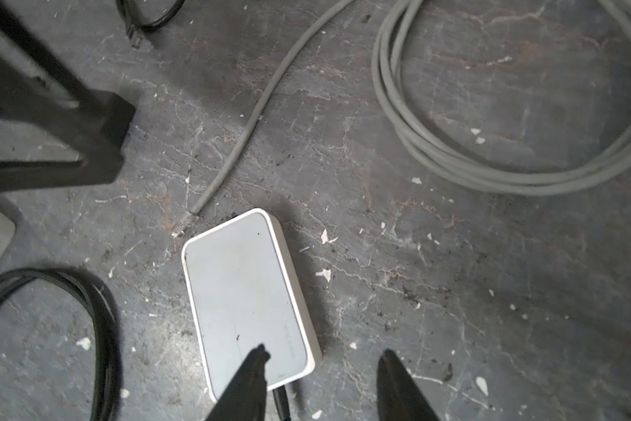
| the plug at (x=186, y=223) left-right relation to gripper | left |
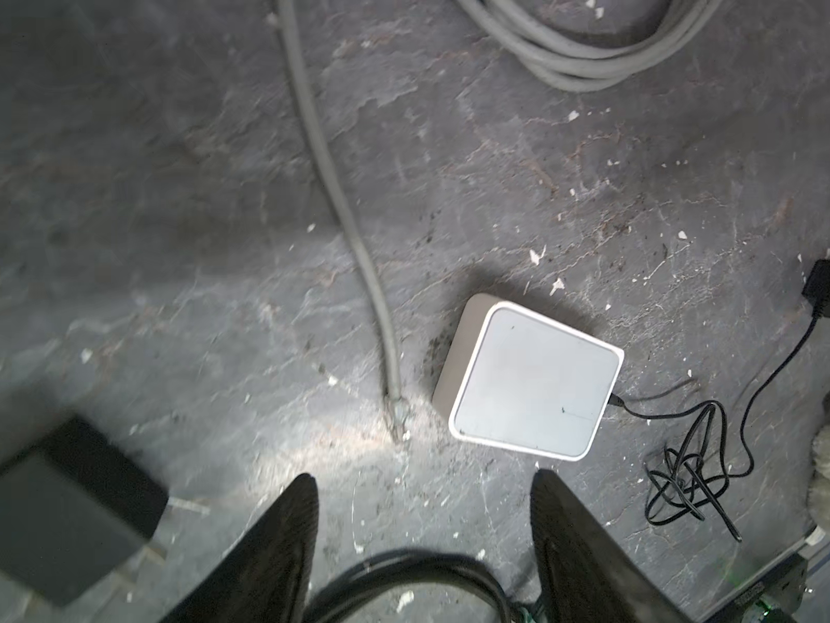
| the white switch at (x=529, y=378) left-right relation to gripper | right |
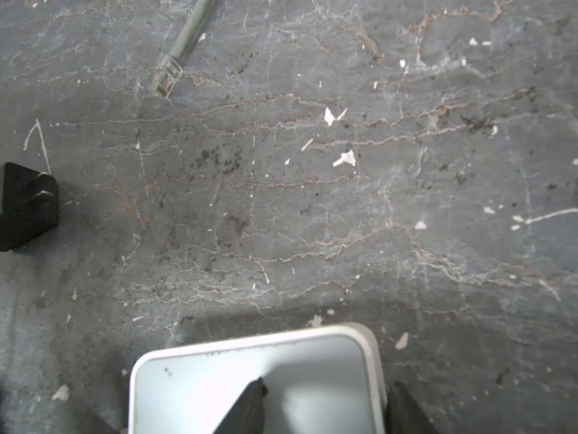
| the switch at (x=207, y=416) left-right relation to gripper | left |
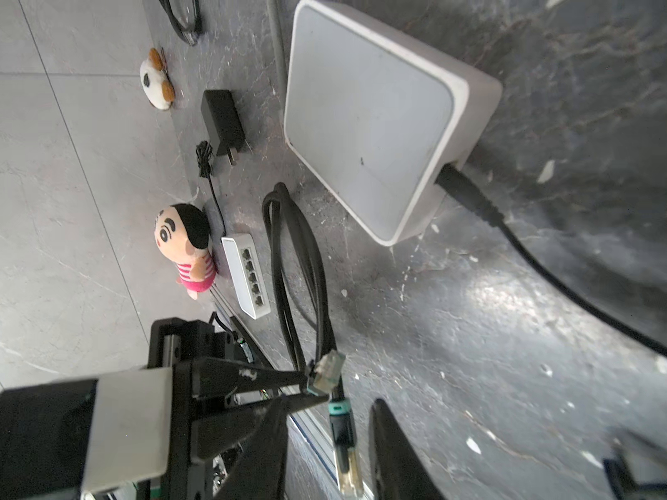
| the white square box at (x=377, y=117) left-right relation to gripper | right |
